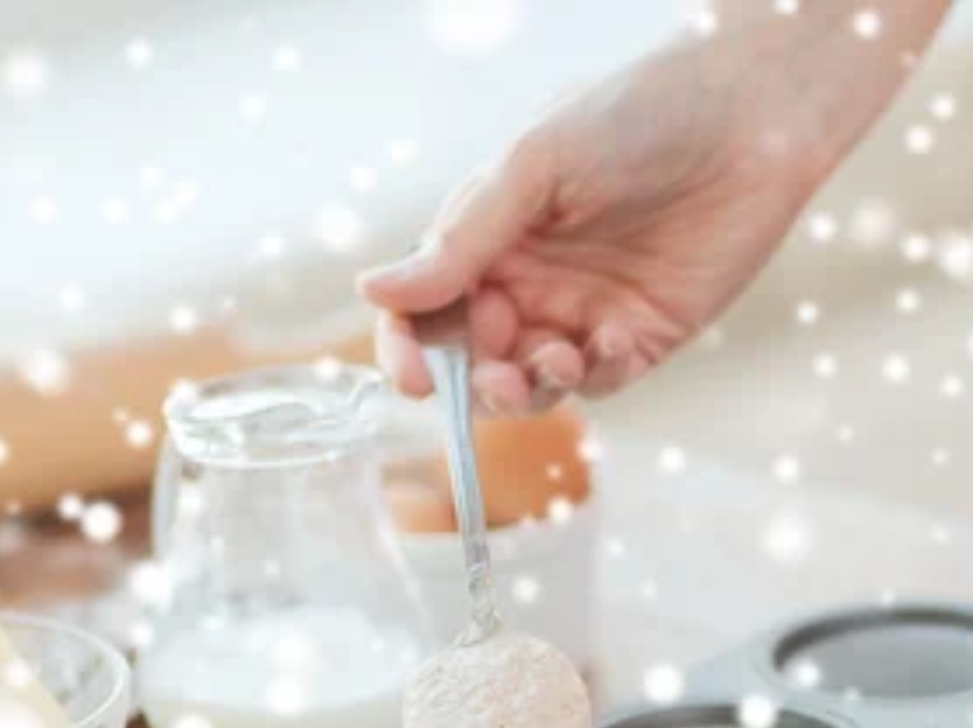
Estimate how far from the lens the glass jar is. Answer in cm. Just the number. 117.8
